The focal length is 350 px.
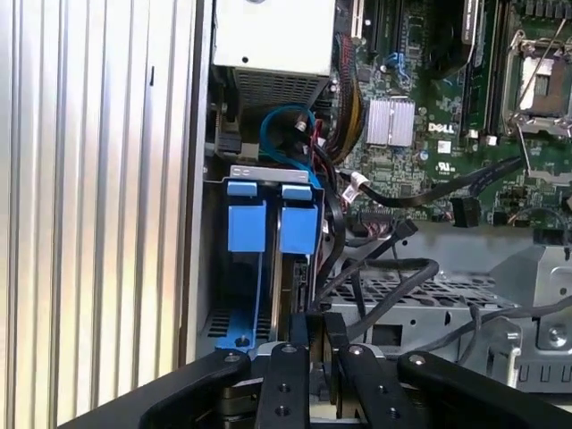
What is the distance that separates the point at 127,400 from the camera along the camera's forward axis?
0.086 meters

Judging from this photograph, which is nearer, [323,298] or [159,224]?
[323,298]

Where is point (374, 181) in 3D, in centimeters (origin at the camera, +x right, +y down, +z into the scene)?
(8.6, -3.5, 34.3)

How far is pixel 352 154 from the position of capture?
33.9 cm

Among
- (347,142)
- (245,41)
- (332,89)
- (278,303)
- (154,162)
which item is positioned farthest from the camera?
(154,162)

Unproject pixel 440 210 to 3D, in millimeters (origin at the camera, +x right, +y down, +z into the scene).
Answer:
(153, -8, 351)

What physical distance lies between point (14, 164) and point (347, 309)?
1.097 feet

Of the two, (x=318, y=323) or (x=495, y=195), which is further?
(x=495, y=195)

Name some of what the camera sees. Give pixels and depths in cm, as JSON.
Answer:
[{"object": "motherboard", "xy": [429, 134], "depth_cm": 34.4}, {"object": "disk", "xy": [297, 231], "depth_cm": 20.3}]

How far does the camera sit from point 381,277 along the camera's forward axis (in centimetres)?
35.7

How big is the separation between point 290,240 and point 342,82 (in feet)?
0.432

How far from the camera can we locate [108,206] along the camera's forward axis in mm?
342

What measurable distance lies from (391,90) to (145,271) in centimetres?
29.8

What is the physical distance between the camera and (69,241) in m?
0.341

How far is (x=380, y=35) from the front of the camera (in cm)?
33.1

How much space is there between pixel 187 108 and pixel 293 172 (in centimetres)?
19.4

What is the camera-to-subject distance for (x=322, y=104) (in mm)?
326

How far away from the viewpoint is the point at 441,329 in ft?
0.906
